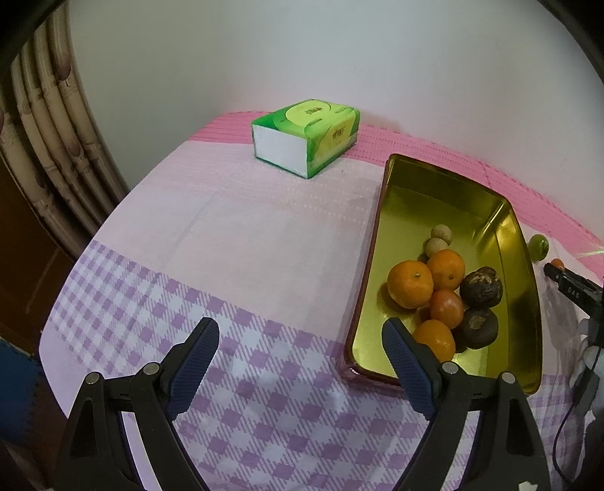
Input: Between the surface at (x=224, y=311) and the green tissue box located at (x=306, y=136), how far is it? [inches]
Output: about 8 in
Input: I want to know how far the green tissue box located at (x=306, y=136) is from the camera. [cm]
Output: about 24 cm
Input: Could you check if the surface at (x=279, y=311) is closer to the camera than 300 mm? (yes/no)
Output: yes
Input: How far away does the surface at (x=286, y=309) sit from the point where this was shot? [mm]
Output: about 187 mm
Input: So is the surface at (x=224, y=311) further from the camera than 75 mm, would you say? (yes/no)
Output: yes
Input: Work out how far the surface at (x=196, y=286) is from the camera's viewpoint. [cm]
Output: about 20 cm
